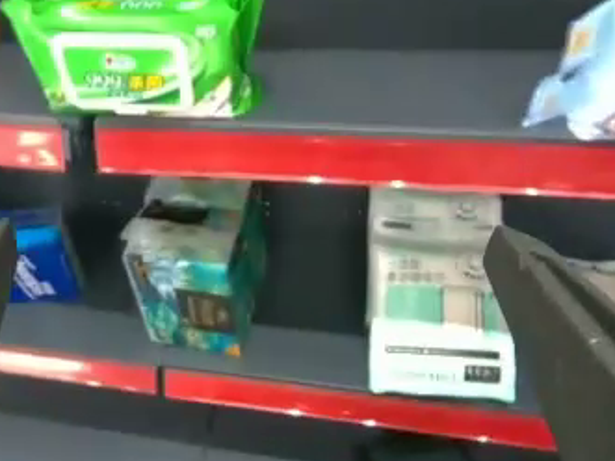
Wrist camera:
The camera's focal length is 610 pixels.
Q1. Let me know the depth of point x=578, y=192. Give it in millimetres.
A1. I'd estimate 526 mm.

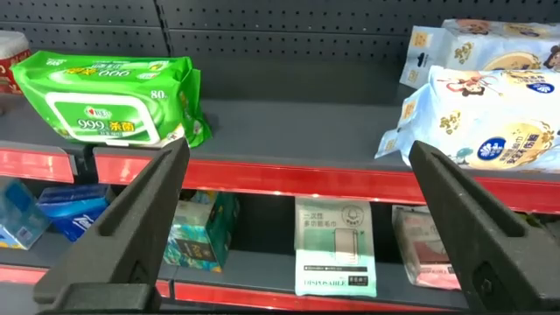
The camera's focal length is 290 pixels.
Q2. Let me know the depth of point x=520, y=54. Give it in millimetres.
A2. I'd estimate 380 mm.

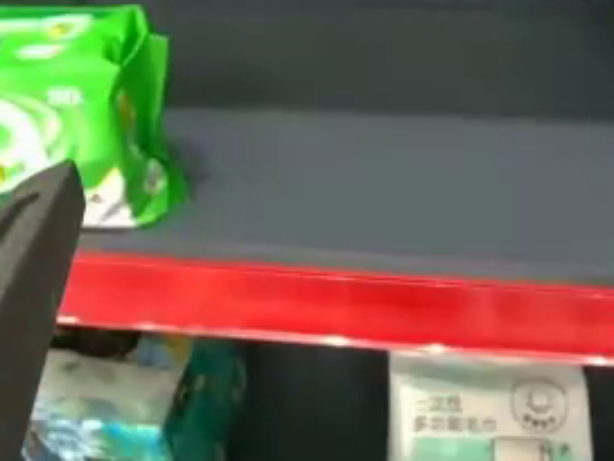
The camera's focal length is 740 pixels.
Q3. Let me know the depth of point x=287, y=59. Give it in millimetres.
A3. I'd estimate 531 mm.

